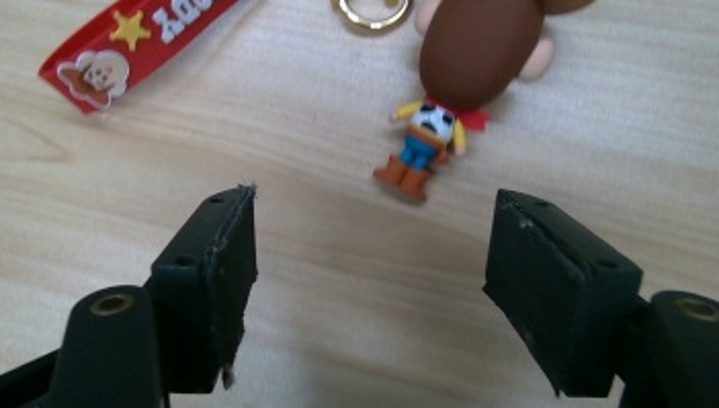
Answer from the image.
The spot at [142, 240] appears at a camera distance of 13.2 cm.
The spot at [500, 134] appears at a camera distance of 13.0 cm.
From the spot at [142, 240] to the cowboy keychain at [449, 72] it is 10.1 cm.
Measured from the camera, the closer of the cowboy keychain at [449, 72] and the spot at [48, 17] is the cowboy keychain at [449, 72].
